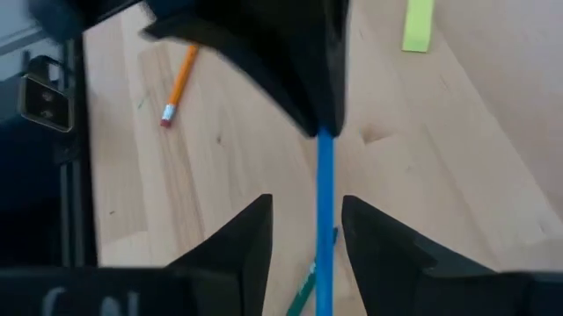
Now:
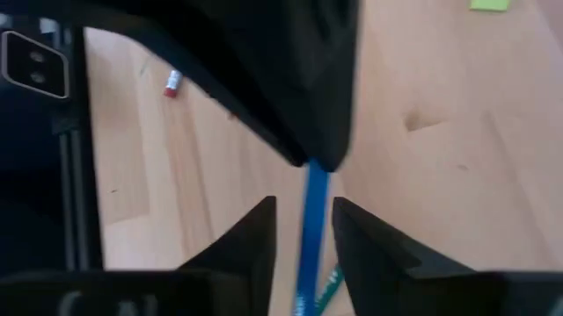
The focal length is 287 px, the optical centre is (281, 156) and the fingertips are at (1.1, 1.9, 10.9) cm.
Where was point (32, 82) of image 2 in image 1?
[41, 117]
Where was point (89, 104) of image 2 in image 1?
[89, 140]
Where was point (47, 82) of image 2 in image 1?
[53, 118]
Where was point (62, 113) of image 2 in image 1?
[64, 145]
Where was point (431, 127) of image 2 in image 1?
[383, 140]
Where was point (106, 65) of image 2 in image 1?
[105, 104]
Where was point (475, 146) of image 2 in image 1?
[418, 153]
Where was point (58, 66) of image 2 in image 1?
[64, 105]
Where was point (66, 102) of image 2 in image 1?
[69, 135]
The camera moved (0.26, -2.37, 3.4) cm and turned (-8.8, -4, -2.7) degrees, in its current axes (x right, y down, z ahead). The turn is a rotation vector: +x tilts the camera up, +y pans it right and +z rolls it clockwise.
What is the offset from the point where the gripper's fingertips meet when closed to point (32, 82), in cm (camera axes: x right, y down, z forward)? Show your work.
Match in image 1: (41, 117)
Lens distortion: small
With the camera's turn undone = (41, 117) rotated by (8.8, 4, 2.7) degrees = (69, 63)
Parallax in x = 69 - 32 = 37 px
Pixels from centre = 69 - 281 = -212 px
Depth = (focal length * move right - pixels from centre * move ahead) / parallax = (287 * 0.26 - (-212) * 3.4) / 37 = (74.62 - (-720.8)) / 37 = 795.42 / 37 = 21.5 cm
Right of the camera ≈ -18.9 cm
Down from the camera ≈ -5.6 cm
From the fingertips = (right, down, depth) - fingertips = (-18.9, -5.6, 21.5) - (1.1, 1.9, 10.9) = (-20.0, -7.5, 10.6) cm
Between the fingers? no
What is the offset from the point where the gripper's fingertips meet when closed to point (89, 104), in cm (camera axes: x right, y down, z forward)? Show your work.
Match in image 1: (89, 140)
Lens distortion: small
With the camera's turn undone = (89, 140) rotated by (8.8, 4, 2.7) degrees = (115, 88)
Parallax in x = 115 - 89 = 26 px
Pixels from centre = 115 - 281 = -166 px
Depth = (focal length * move right - pixels from centre * move ahead) / parallax = (287 * 0.26 - (-166) * 3.4) / 26 = (74.62 - (-564.4)) / 26 = 639.02 / 26 = 24.6 cm
Right of the camera = (x - centre x) * depth / focal length = (89 - 281) * 24.6 / 287 = -16.5 cm
Down from the camera = (y - centre y) * depth / focal length = (104 - 156) * 24.6 / 287 = -4.5 cm
From the fingertips = (right, down, depth) - fingertips = (-16.5, -4.5, 24.6) - (1.1, 1.9, 10.9) = (-17.6, -6.4, 13.7) cm
Between the fingers? no
